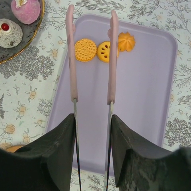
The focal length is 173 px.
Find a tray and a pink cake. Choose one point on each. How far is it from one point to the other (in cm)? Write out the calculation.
Tray: pixel (146, 88), depth ≈ 35.0 cm
Pink cake: pixel (27, 9), depth ≈ 32.2 cm
Difference in the image plane ≈ 27.6 cm
Depth difference = 35.0 − 32.2 = 2.8 cm
Total distance = √(difference in the image plane² + depth difference²) = √(27.6² + 2.8²) = 27.7 cm
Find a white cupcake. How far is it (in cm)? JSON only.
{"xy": [6, 32], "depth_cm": 31.9}
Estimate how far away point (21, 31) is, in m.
0.34
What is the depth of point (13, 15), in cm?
36.2
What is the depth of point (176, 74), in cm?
36.0
